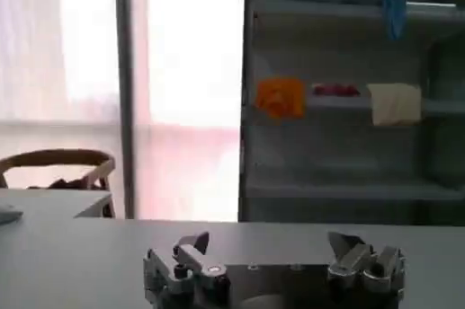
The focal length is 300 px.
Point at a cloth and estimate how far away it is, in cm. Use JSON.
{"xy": [396, 98], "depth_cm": 114.5}
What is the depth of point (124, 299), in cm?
38.3
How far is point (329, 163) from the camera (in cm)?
156.7
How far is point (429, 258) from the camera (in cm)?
51.8
